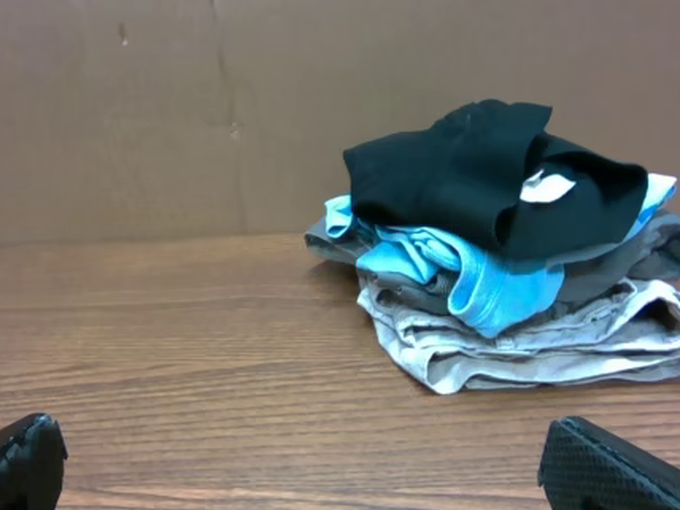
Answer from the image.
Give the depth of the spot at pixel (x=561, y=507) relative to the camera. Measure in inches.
roughly 3.7 in
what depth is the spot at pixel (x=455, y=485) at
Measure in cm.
roughly 30.0 cm
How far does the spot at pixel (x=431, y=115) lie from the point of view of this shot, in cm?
roughly 56.7 cm
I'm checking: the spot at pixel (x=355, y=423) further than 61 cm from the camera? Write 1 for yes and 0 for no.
0
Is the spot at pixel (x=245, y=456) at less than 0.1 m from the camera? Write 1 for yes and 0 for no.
0
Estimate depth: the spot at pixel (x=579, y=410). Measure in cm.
roughly 35.2 cm
